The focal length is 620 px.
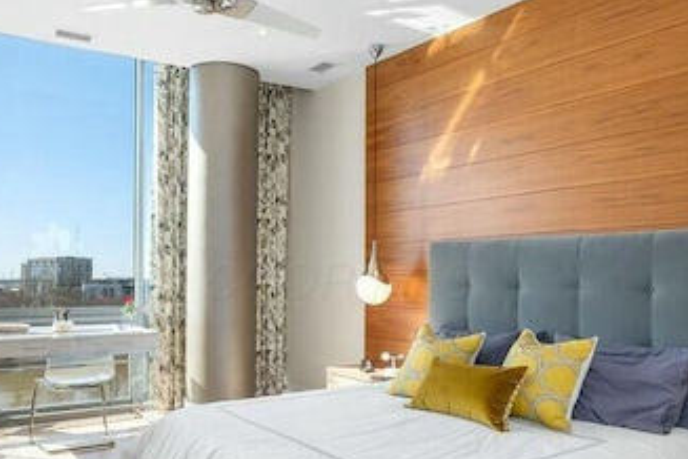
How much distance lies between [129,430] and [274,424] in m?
2.57

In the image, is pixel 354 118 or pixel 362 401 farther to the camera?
pixel 354 118

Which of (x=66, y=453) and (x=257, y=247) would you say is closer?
(x=66, y=453)

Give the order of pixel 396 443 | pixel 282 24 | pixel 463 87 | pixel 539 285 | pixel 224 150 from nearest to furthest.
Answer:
pixel 396 443 < pixel 282 24 < pixel 539 285 < pixel 463 87 < pixel 224 150

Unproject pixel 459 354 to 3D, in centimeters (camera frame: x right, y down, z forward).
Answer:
(63, 68, 332)

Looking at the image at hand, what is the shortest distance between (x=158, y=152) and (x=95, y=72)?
2.99 ft

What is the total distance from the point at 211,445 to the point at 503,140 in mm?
2626

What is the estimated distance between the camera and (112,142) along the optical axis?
554cm

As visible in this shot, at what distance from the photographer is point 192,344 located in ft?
16.8

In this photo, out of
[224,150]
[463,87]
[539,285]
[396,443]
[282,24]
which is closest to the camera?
[396,443]

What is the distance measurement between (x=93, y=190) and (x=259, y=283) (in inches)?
64.7

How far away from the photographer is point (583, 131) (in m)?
3.57

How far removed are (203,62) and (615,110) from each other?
323 centimetres

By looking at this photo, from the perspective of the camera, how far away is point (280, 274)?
18.8 feet

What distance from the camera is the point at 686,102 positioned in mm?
3138

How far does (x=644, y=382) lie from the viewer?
279 cm

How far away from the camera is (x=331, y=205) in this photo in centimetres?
553

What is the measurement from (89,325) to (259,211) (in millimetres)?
1752

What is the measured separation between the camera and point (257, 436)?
2471mm

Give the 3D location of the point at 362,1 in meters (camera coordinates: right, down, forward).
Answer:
(0.12, -1.40, 3.97)

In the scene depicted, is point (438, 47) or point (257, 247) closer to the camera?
point (438, 47)

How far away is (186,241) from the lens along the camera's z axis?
5419mm

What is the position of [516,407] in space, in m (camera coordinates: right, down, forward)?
(0.80, 0.83, 2.83)
